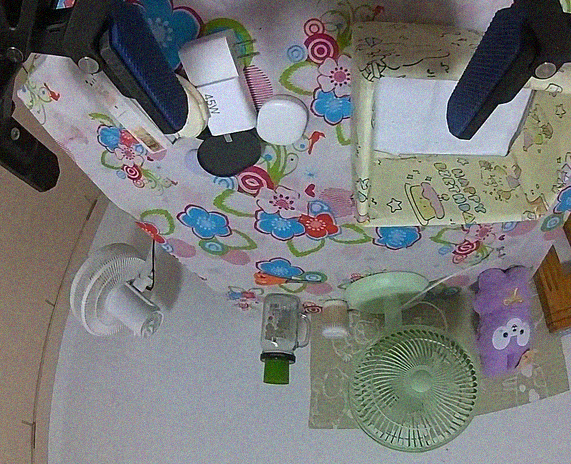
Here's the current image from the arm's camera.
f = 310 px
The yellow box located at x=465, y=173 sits 10.9 in from the camera.
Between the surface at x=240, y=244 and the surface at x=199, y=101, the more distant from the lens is the surface at x=240, y=244.
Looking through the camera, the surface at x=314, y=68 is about 9.8 in away.
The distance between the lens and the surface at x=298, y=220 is 17.3 in.
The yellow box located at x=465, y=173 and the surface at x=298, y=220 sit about 9.2 in from each other.
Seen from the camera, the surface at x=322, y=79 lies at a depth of 10.2 in.
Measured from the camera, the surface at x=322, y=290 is 24.8 in away.
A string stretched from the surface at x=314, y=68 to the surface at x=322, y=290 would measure 18.3 in.
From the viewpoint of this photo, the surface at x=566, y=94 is 6.3 in away.
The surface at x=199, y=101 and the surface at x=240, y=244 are 11.1 in apart.
